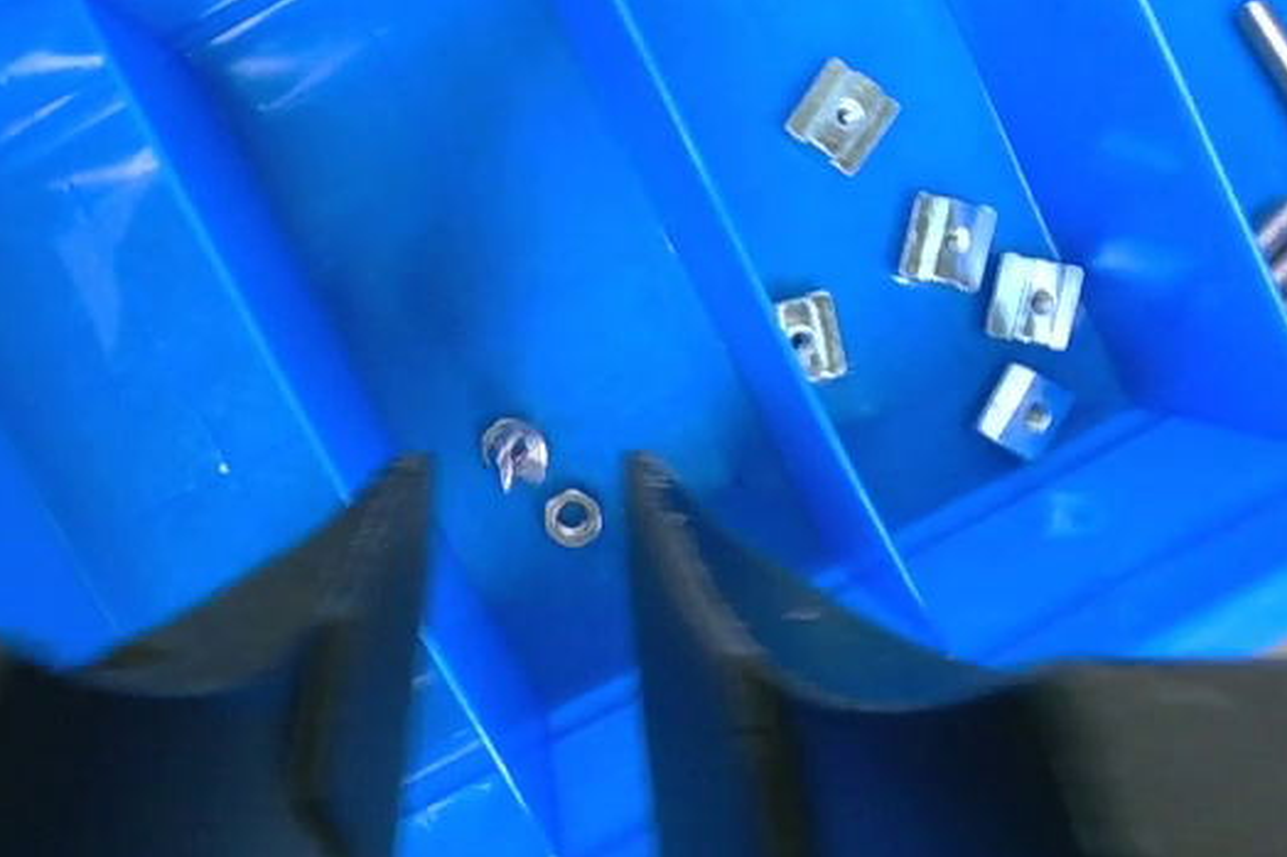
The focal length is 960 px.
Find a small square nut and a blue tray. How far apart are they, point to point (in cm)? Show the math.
Small square nut: at (846, 111), depth ≈ 21.8 cm
Blue tray: at (305, 119), depth ≈ 22.0 cm
Difference across the image ≈ 12.3 cm
Depth difference = 22.0 − 21.8 = 0.2 cm
Straight-line distance = √(difference across the image² + depth difference²) = √(12.3² + 0.2²) = 12.3 cm
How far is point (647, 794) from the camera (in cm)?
18.2
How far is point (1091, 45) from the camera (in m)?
0.18
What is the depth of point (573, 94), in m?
0.22
